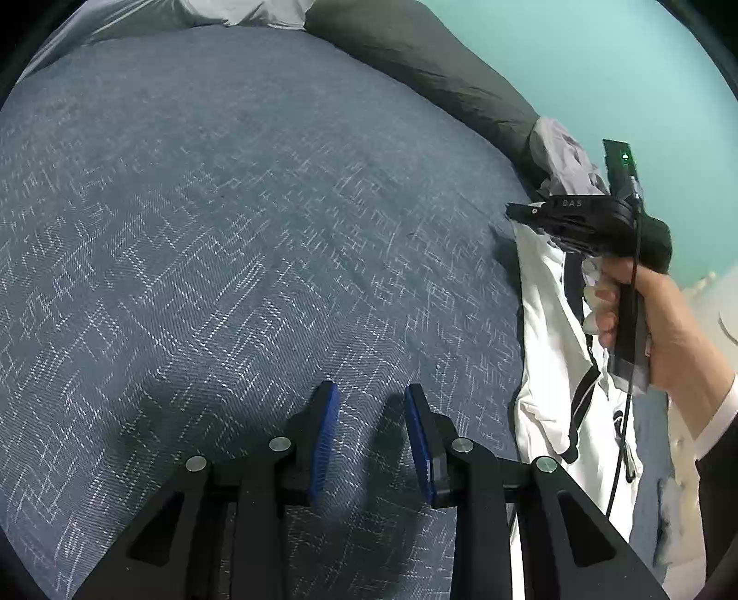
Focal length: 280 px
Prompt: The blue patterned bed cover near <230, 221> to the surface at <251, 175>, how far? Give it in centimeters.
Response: 4.1

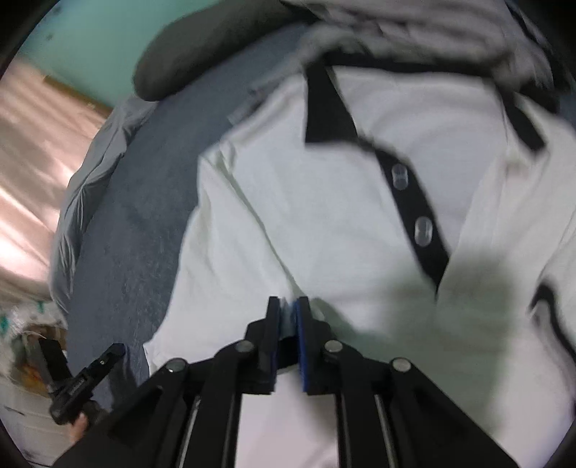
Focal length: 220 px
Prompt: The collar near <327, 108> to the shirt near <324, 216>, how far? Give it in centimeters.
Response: 10.8

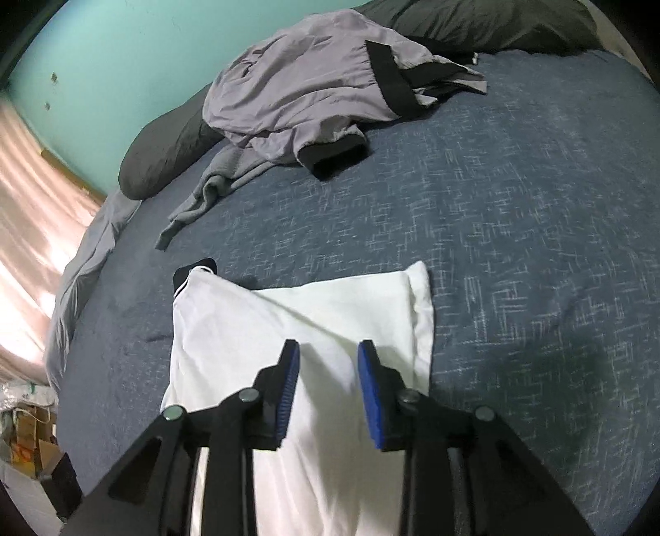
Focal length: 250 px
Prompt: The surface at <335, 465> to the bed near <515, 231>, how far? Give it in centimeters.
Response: 18.3

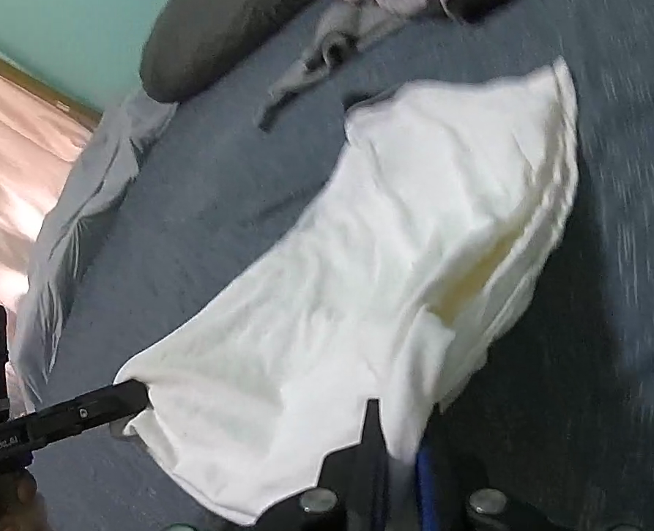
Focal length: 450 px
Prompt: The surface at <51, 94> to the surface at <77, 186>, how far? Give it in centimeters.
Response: 69.1

